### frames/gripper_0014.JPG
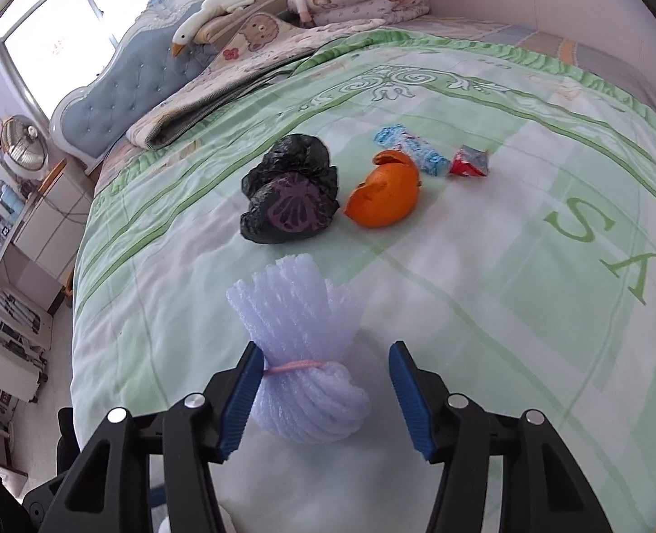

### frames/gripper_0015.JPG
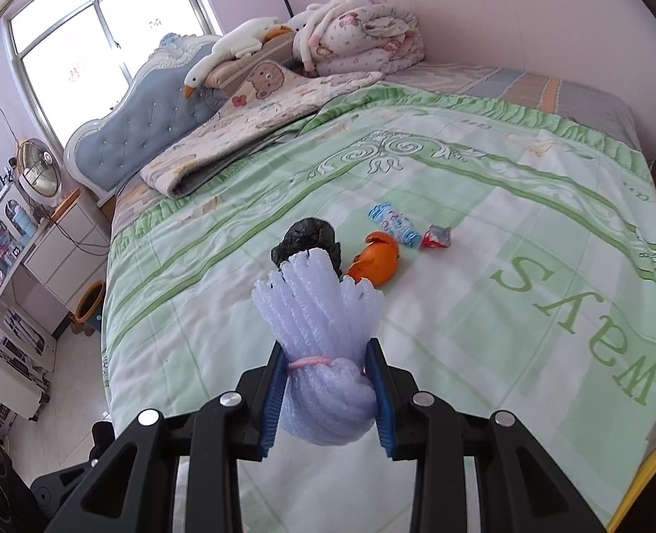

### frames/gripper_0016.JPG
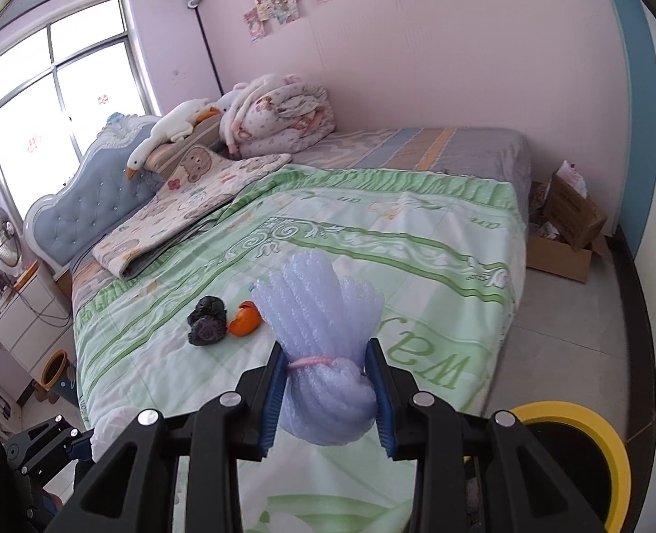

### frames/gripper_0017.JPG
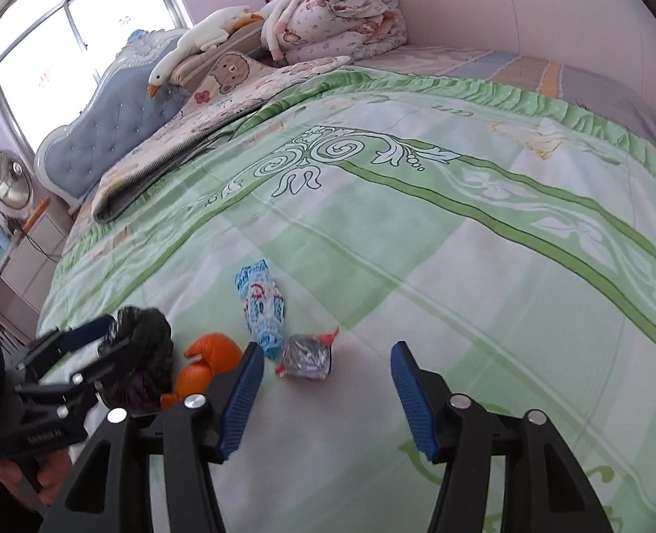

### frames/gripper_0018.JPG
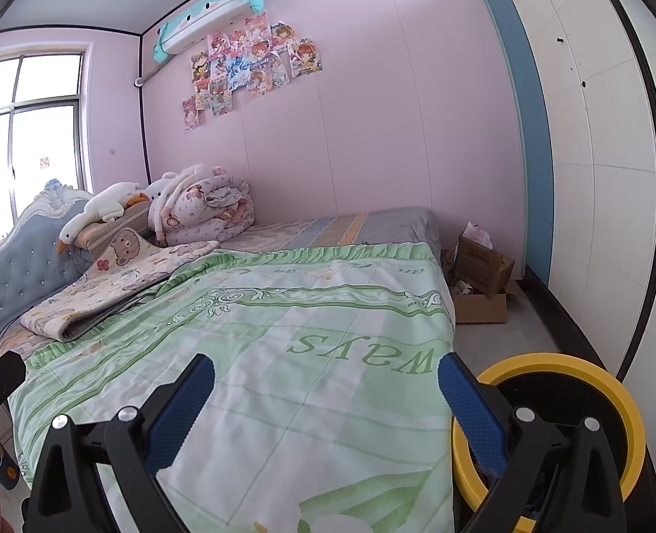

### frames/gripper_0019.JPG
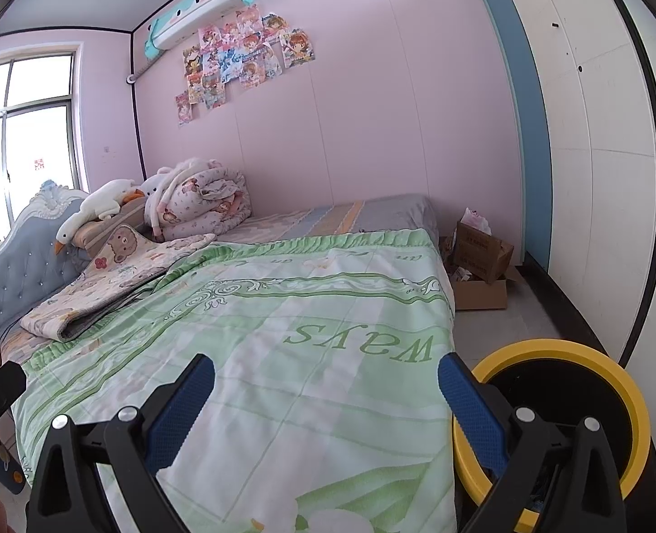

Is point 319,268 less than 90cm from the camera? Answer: Yes
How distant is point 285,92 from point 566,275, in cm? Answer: They're about 187.6cm apart.
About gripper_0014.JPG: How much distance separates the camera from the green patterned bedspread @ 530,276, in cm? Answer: Maybe 12.9cm.
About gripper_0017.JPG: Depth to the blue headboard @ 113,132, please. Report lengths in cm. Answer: 119.4cm, roughly.
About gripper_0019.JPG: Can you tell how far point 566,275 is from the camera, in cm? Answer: The camera is 89.4cm from point 566,275.
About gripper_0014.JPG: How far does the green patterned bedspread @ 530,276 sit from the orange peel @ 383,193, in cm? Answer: Roughly 10.3cm.
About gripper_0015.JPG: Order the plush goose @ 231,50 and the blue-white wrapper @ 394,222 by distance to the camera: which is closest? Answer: The blue-white wrapper is nearer.
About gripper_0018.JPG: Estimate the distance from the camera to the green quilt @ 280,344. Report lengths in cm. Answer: It's roughly 43.9cm from the lens.
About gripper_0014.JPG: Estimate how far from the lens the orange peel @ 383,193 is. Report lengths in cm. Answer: It's roughly 16.5cm from the lens.
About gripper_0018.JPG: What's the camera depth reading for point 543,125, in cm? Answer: 89.8cm from the camera.
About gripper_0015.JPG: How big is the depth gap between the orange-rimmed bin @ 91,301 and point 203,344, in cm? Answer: 82.8cm behind.
